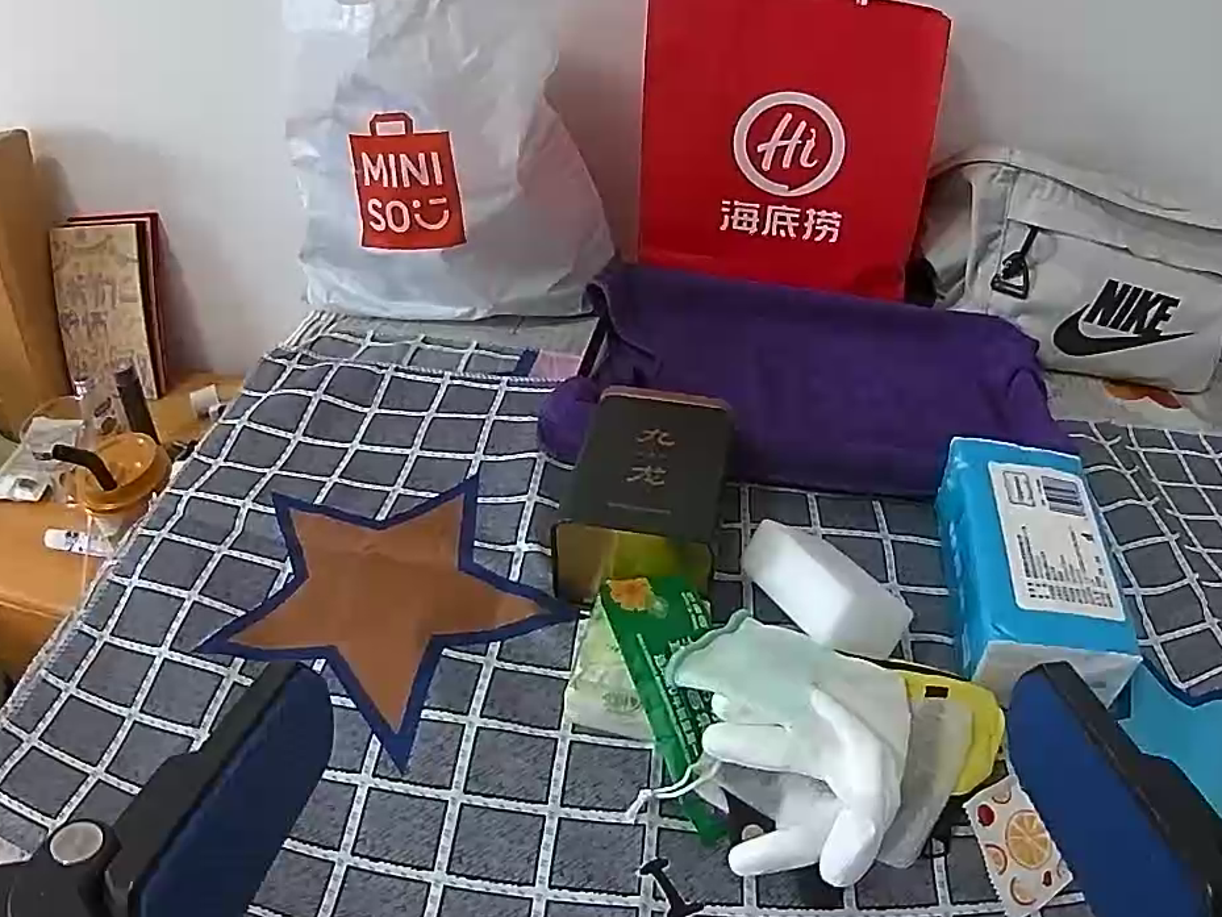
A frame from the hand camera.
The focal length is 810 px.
<question>Held up at the same distance, which would hide a larger area of the wall behind it, the white sponge at pixel (828, 595) or the white Miniso plastic bag at pixel (447, 191)?</question>
<answer>the white Miniso plastic bag</answer>
<question>Which of the white Miniso plastic bag at pixel (447, 191) or the white sponge at pixel (828, 595) would be the wrong answer to 'which is smaller in real life?'</question>
<answer>the white Miniso plastic bag</answer>
<question>Does moving the white sponge at pixel (828, 595) to the image centre require decreasing its x-coordinate?</question>
<answer>yes</answer>
<question>For the part of the purple towel at pixel (850, 394) to be kept by the crop, which half of the frame should be trimmed off, right or left?</question>
<answer>left</answer>
